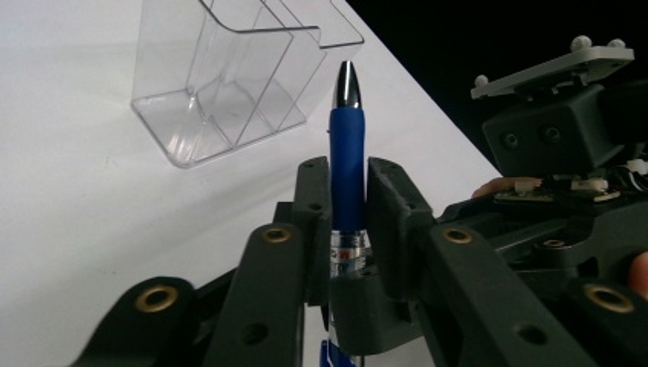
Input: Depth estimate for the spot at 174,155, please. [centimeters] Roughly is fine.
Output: 20 cm
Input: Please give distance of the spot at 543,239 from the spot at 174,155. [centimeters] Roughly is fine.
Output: 19 cm
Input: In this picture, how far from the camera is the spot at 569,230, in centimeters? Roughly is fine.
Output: 12 cm
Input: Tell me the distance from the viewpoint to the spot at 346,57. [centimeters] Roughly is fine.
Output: 22 cm
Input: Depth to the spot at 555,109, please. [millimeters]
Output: 142 mm
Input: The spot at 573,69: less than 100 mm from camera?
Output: no
